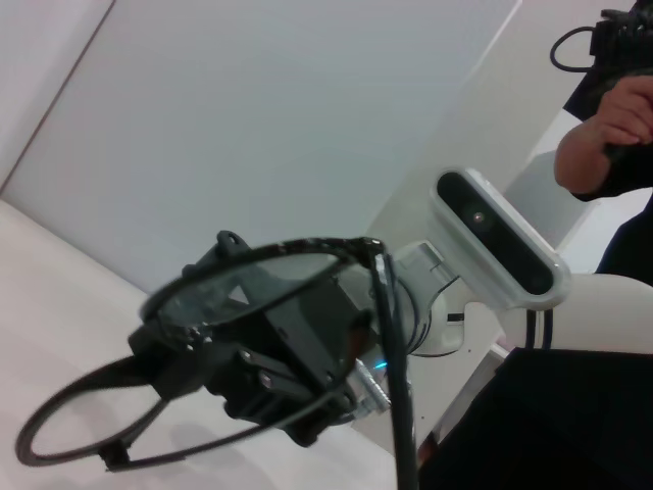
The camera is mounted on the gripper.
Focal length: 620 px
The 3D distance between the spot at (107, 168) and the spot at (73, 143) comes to 0.05 m.
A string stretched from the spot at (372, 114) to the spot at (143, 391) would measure 0.40 m.
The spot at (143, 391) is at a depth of 0.53 m.
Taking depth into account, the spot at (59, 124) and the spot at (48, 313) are 0.28 m apart.
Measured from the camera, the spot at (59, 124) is 0.73 m away.
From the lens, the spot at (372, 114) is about 0.73 m away.
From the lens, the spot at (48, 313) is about 0.55 m away.
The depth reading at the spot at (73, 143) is 0.73 m.
